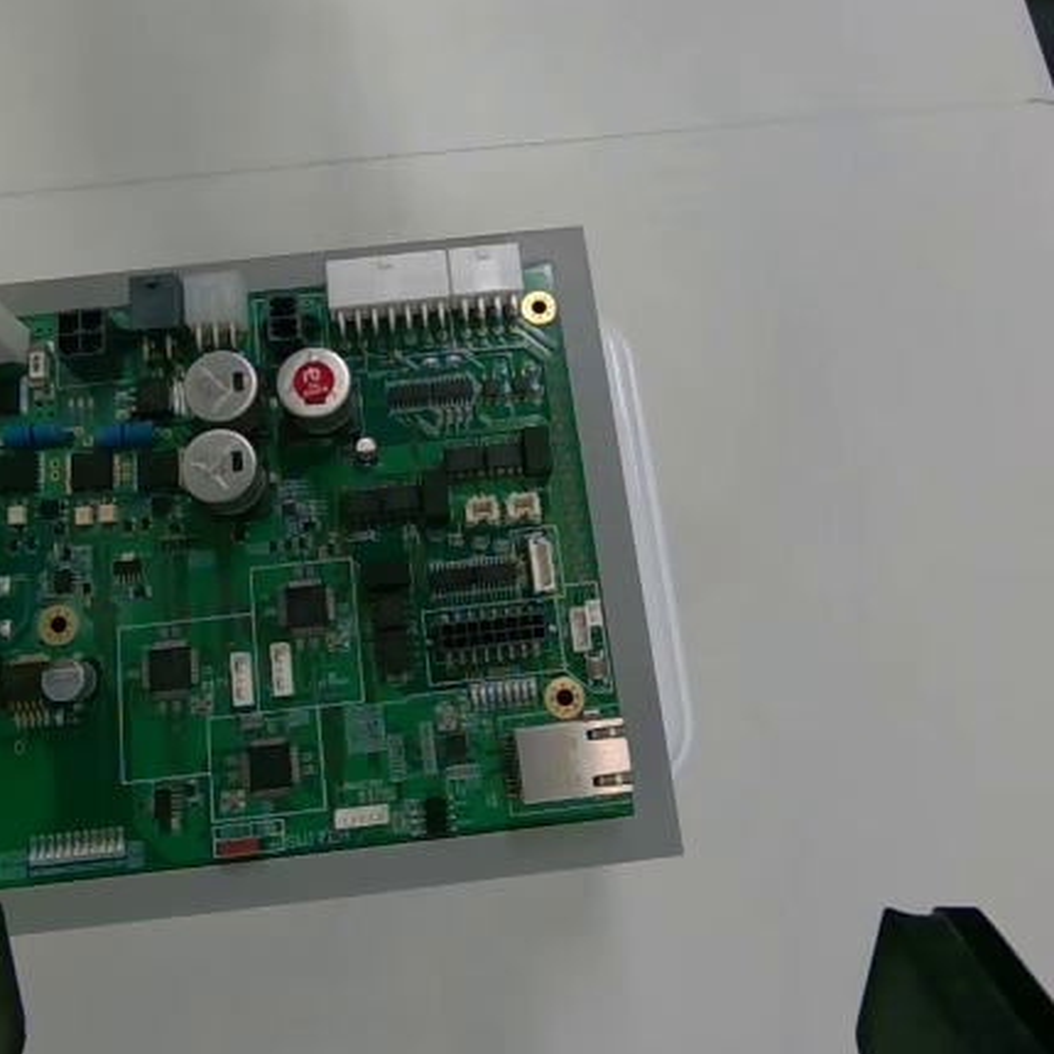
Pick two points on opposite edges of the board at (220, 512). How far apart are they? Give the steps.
Physical size: about 13.1 cm
Edge pixels: (199, 323), (260, 858)
Size in the image = sqrt((260 - 199)^2 + (858 - 323)^2) = 538 px
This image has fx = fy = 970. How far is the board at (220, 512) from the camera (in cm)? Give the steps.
Distance = focal length * physical size / size in the image = 970 * 13.1 / 538 = 23.6 cm
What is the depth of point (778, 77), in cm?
44.2
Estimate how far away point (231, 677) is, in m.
0.23
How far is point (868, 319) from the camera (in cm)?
40.5
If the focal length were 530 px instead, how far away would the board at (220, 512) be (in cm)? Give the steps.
Distance = focal length * physical size / size in the image = 530 * 13.1 / 538 = 12.9 cm
